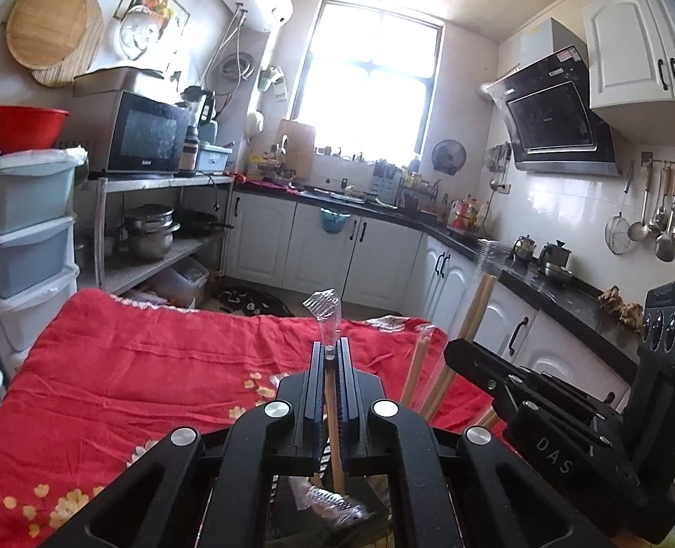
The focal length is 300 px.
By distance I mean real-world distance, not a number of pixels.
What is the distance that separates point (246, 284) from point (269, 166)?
2.926ft

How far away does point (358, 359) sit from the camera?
498 mm

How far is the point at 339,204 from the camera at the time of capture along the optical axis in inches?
70.42

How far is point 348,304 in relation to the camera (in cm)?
203.4

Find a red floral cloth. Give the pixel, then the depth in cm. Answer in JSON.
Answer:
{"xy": [142, 360], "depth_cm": 35.2}

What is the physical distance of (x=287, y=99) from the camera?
2087 millimetres

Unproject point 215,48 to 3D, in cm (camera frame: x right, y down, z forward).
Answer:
(-79.1, -152.3, 144.8)

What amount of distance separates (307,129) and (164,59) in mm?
1265

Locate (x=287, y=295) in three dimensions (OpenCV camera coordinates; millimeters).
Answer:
(-344, 147, 2028)

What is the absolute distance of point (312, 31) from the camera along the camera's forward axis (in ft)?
6.544

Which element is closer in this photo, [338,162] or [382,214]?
[382,214]

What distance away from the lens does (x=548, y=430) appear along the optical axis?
0.251 ft

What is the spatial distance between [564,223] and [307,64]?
228.6 centimetres

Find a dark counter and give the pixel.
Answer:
(553, 292)

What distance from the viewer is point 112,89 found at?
0.578 m

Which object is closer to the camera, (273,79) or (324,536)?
(324,536)

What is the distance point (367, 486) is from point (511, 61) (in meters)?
2.885

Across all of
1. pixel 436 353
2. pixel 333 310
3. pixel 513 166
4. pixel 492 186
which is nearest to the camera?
pixel 333 310

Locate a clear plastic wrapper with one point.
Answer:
(325, 312)

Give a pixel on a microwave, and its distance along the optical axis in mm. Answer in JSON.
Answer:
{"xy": [147, 134], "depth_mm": 759}

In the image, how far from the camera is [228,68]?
1.600m
